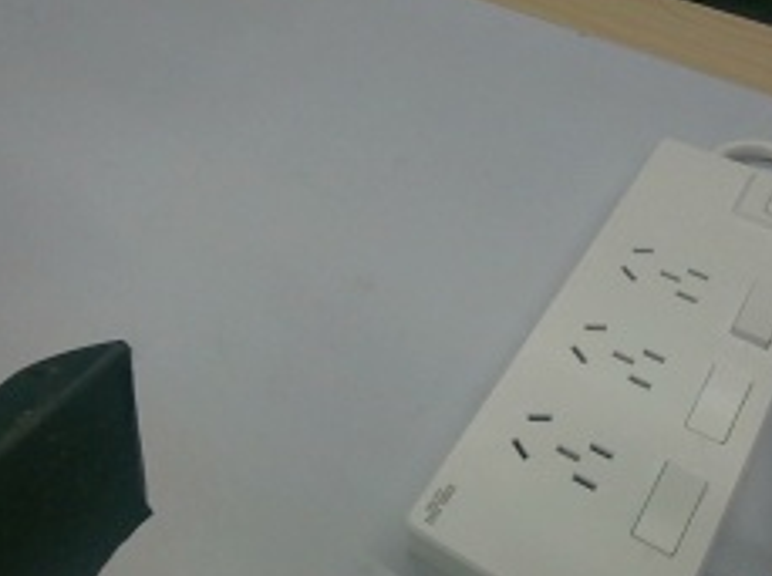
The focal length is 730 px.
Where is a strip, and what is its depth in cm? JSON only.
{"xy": [628, 405], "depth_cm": 25.2}
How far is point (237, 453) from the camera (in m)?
0.276
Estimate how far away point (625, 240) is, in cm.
29.6
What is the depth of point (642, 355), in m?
0.263
